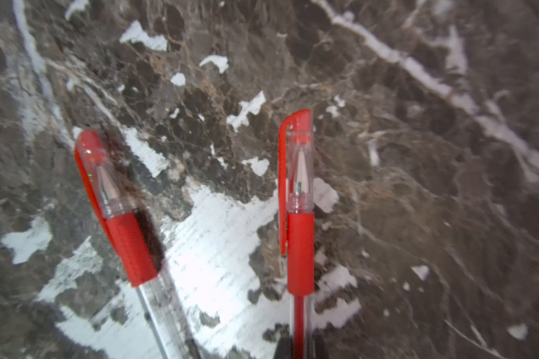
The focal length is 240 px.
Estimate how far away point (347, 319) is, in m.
0.11
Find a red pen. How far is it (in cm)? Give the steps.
Pixel: (112, 203)
Endpoints: (79, 135), (149, 280)
Span in pixels = sqrt((149 - 79)**2 + (280 - 135)**2) = 161 px
Physical span ~ 6.5 cm
Distance from the camera = focal length * physical span / span in pixels = 240 * 6.5 / 161 = 9.7 cm
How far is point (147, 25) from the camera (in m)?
0.11
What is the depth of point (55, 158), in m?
0.11
